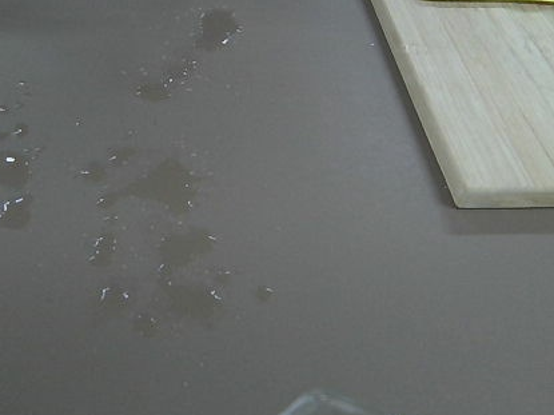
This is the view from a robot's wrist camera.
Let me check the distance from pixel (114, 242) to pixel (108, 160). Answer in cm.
6.2cm
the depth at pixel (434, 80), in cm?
42.3cm
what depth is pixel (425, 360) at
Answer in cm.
29.4cm
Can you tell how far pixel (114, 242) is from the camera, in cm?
32.4cm
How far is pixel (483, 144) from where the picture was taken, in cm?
38.0cm
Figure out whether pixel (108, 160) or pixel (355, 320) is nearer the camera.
Pixel (355, 320)
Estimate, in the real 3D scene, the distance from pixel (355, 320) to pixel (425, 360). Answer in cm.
3.7cm
